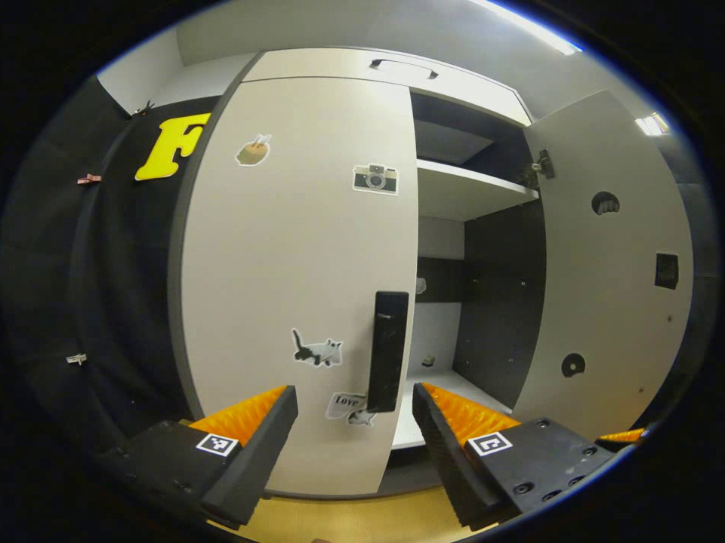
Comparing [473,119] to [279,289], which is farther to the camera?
[473,119]

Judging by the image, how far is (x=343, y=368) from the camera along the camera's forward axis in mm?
229

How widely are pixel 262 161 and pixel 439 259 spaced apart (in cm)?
49.0

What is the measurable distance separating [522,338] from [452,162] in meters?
0.50

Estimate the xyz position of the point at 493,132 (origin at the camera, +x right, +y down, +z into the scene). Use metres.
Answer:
(0.253, -0.301, 0.337)

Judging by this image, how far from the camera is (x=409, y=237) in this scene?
0.783 ft

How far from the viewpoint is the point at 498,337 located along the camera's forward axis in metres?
0.42

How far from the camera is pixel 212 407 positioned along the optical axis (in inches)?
8.01

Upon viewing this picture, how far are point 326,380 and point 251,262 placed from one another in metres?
0.16

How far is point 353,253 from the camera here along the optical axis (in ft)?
0.75

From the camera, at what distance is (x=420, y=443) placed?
0.28m

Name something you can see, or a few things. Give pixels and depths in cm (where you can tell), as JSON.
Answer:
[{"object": "black upright handle", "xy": [387, 350], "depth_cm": 20.0}, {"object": "drawer handle", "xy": [402, 68]}]

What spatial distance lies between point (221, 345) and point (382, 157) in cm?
28.4

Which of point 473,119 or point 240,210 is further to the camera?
point 473,119

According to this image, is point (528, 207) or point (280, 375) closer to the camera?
point (280, 375)

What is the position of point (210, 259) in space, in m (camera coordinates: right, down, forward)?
(-0.150, -0.014, 0.205)

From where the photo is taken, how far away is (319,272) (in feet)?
0.73

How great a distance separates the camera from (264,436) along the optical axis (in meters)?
0.08
